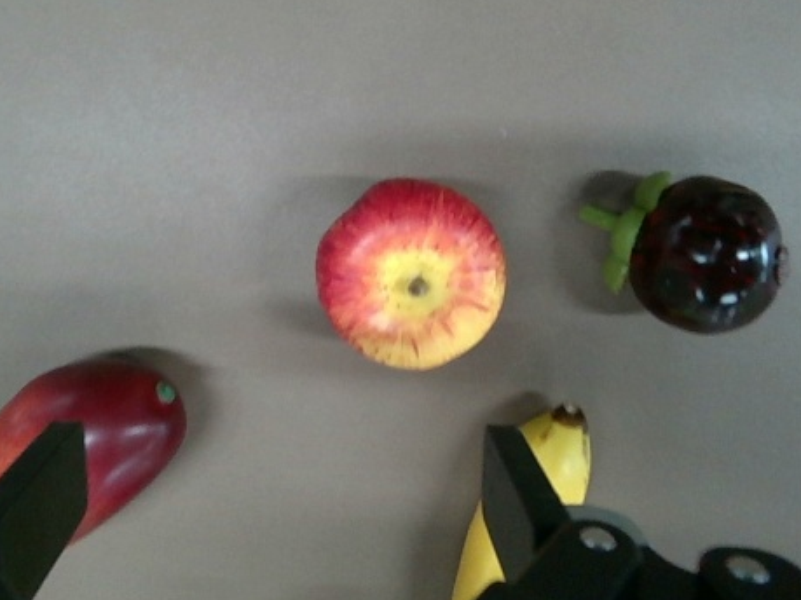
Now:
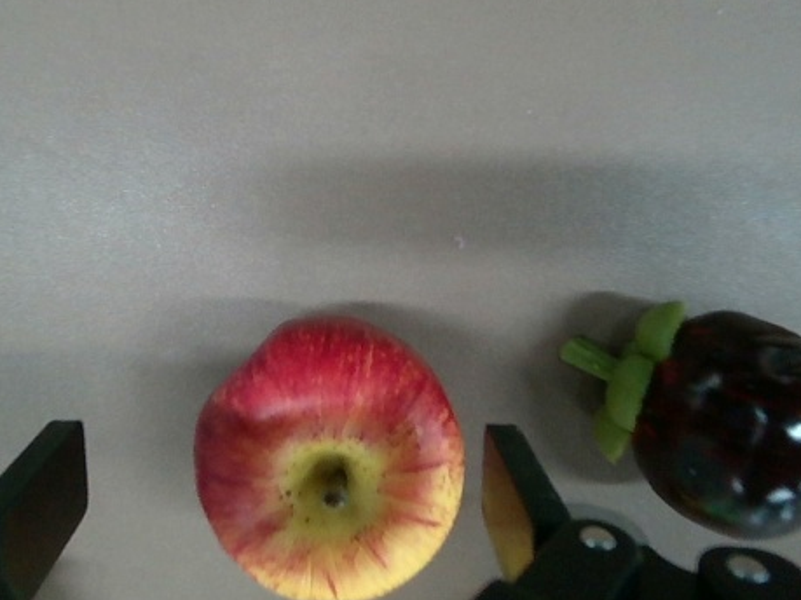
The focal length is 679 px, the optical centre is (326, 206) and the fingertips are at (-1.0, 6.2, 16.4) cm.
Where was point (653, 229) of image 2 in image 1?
[653, 121]
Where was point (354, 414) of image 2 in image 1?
[431, 232]
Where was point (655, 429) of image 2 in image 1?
[644, 258]
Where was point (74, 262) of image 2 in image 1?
[211, 151]
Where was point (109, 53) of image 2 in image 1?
out of view
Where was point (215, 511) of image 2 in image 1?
[334, 301]
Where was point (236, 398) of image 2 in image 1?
[349, 224]
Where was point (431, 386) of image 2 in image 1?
[483, 218]
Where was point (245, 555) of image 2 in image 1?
[355, 330]
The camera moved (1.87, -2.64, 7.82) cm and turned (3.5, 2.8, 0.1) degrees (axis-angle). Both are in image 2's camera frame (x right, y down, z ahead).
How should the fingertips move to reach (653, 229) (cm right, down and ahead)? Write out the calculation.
Match in image 1: (653, 121)
Lens distortion: small
With the camera's turn undone = (653, 121) rotated by (-3.5, -2.8, -0.1) degrees = (611, 164)
Disparity in y = 164 − 229 = -65 px
Pixels from centre = 164 − 206 = -42 px
Depth = (focal length × move down − pixels from centre × move ahead) / disparity = (679 × (-2.64) − (-42) × 7.82) / (-65) = (-1792.56 − (-328.44)) / (-65) = -1464.12 / (-65) = 22.5 cm
Right of the camera = (x − centre x) × depth / focal length = (653 − 326) × 22.5 / 679 = 10.8 cm
Down from the camera = (y − centre y) × depth / focal length = (229 − 206) × 22.5 / 679 = 0.8 cm
From the fingertips = (right, down, depth) − fingertips = (10.8, 0.8, 22.5) − (-1.0, 6.2, 16.4) = (11.8, -5.4, 6.1) cm
If I closed now, would that point be between the fingertips? no
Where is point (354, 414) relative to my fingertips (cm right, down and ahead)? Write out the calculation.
Match in image 1: (431, 232)
Lens distortion: small
With the camera's turn undone = (431, 232) rotated by (-3.5, -2.8, -0.1) degrees = (398, 273)
Disparity in y = 273 − 414 = -141 px
Pixels from centre = 273 − 206 = 67 px
Depth = (focal length × move down − pixels from centre × move ahead) / disparity = (679 × (-2.64) − 67 × 7.82) / (-141) = (-1792.56 − 523.94) / (-141) = -2316.5 / (-141) = 16.4 cm
Right of the camera = (x − centre x) × depth / focal length = (354 − 326) × 16.4 / 679 = 0.7 cm
Down from the camera = (y − centre y) × depth / focal length = (414 − 206) × 16.4 / 679 = 5.0 cm
From the fingertips = (right, down, depth) − fingertips = (0.7, 5.0, 16.4) − (-1.0, 6.2, 16.4) = (1.7, -1.2, 0.0) cm
If I closed now, would that point be between the fingertips? maybe
